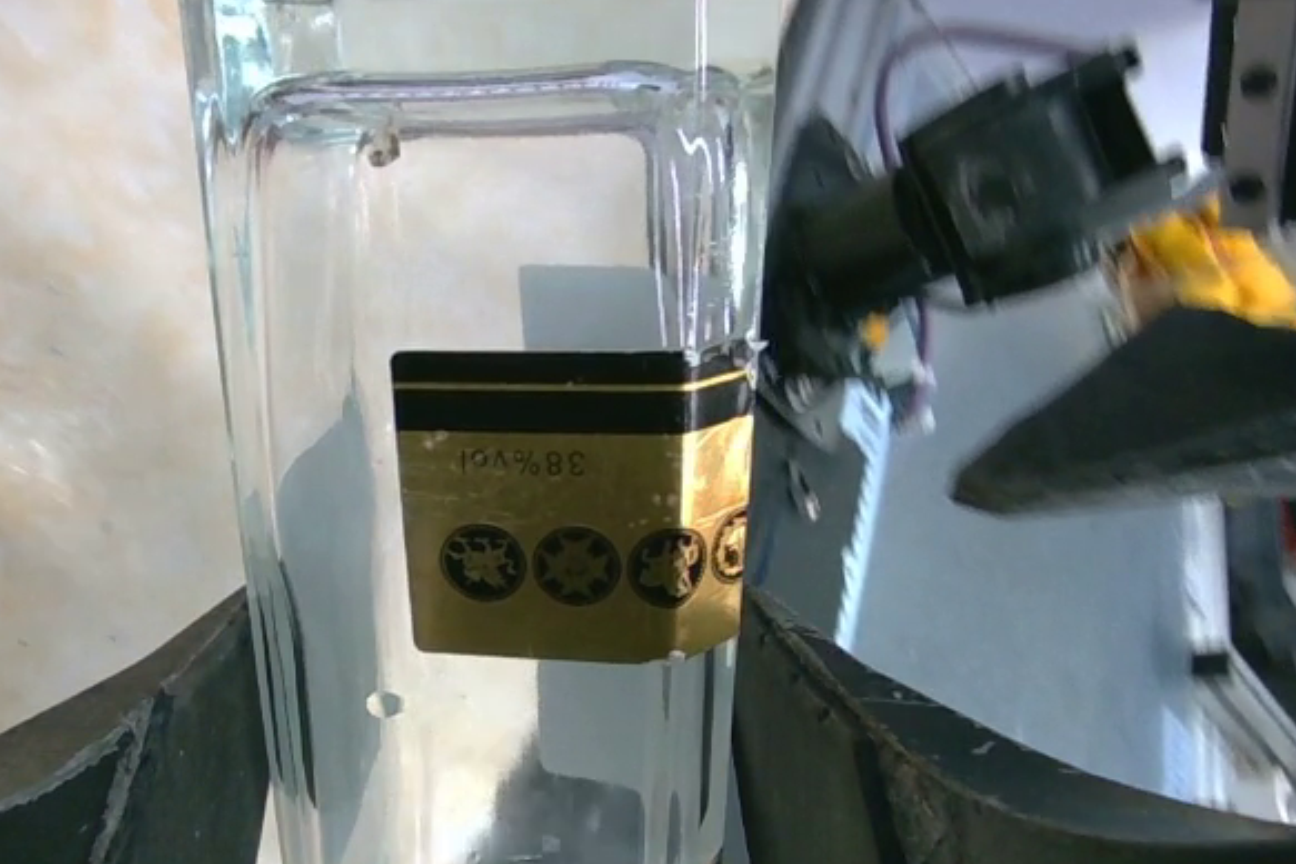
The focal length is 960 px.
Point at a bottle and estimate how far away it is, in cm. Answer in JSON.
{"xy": [485, 116], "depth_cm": 9.2}
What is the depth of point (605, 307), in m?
0.096
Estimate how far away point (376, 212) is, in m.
0.096
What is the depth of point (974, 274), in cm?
40.2
